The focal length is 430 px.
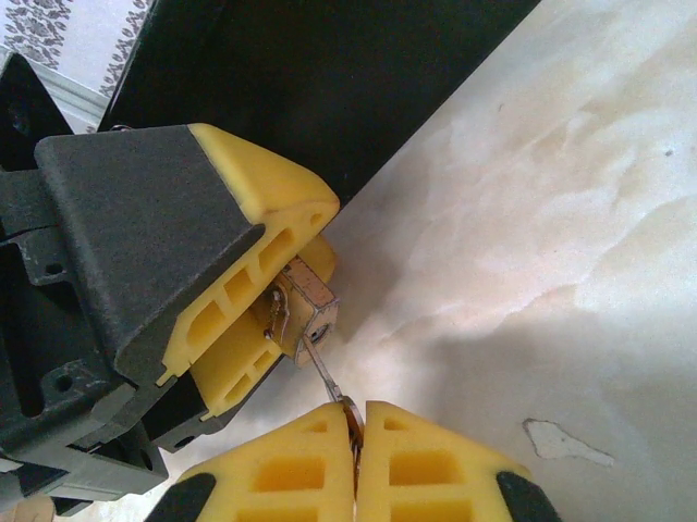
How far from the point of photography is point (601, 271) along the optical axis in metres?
0.084

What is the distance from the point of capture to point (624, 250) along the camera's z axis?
3.22 inches

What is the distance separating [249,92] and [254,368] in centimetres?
8.4

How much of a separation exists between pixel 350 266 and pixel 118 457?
0.088 m

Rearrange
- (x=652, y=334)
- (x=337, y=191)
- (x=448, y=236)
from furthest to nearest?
(x=337, y=191) > (x=448, y=236) > (x=652, y=334)

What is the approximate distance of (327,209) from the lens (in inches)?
4.42

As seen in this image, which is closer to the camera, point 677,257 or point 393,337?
point 677,257

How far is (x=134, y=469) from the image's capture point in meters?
0.102

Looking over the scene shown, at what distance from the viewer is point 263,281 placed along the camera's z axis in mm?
101

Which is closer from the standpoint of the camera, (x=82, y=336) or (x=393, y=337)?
(x=82, y=336)

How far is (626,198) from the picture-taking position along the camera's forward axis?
0.085m

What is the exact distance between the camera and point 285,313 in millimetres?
110

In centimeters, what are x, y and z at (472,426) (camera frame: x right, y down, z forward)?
(2.7, 3.6, 9.5)

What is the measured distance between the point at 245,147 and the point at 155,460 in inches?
3.45

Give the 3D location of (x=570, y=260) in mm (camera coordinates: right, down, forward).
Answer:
(47, -1, 90)

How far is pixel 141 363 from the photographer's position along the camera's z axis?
0.254 feet
